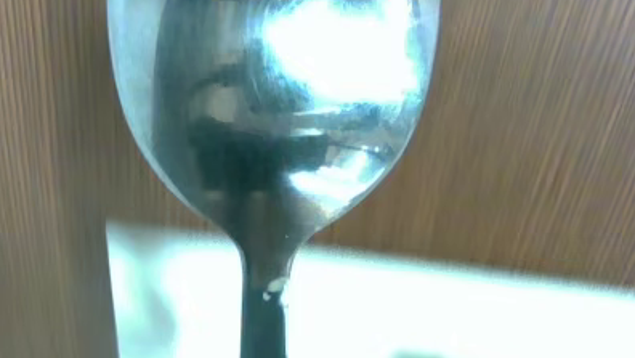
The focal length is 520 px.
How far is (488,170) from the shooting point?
0.171 metres

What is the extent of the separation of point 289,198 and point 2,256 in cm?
18.2

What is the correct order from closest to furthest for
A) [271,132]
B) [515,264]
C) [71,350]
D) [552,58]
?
[271,132] < [552,58] < [515,264] < [71,350]

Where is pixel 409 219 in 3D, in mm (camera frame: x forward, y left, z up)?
(179, -30, -14)

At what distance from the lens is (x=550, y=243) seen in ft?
0.579

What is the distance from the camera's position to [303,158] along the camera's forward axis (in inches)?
3.15

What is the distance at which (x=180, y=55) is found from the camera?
0.076m

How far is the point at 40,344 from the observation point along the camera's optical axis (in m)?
0.220

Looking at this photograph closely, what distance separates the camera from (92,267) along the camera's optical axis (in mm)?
201

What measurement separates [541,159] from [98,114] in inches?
5.76

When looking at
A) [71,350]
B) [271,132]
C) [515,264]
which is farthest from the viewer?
[71,350]

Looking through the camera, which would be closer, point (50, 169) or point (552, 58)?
point (552, 58)

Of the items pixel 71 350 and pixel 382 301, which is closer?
pixel 382 301

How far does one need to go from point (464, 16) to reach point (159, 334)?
16.3 cm

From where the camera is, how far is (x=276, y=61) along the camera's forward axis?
3.00 inches

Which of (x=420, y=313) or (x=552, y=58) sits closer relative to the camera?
(x=552, y=58)

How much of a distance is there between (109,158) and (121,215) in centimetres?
2.3

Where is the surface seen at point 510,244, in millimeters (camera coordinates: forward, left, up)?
(178, -63, -22)

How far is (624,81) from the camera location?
0.517 feet

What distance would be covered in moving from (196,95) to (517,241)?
5.30 inches

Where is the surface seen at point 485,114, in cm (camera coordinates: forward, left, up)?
(16.4, -5.0, 1.9)

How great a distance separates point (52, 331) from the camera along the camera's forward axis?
21.6 centimetres

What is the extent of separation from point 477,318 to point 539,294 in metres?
0.022
